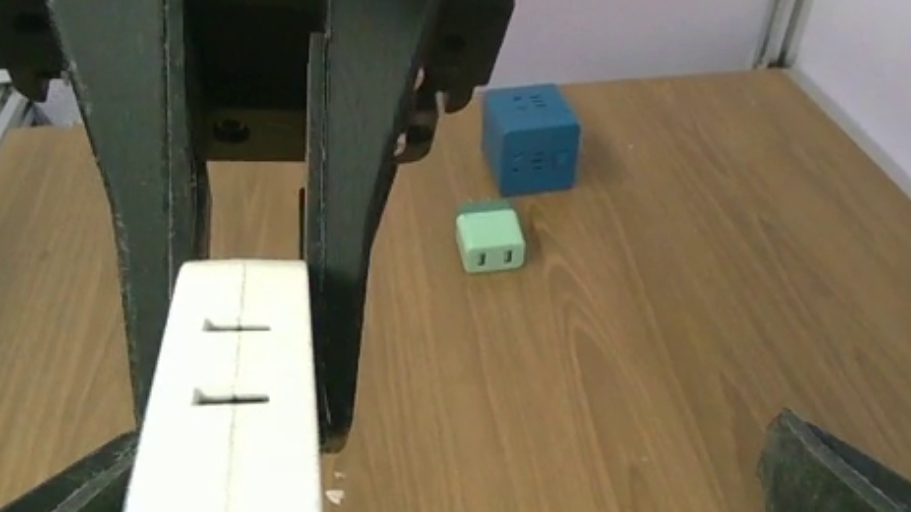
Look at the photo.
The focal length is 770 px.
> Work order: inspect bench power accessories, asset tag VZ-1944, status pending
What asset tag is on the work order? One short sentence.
The asset tag is VZ-1944.
> For a two-finger grasp, how wide is the blue cube at [530, 140]?
0.073 meters
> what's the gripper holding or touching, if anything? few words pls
white block with two slots
> Compute the depth of the blue cube at [530, 140] in camera coordinates.
0.552 meters
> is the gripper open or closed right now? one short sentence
The gripper is closed on an object between its fingers.
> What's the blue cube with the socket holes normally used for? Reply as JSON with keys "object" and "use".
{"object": "blue cube with socket holes", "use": "plugging in electrical devices to give them power"}
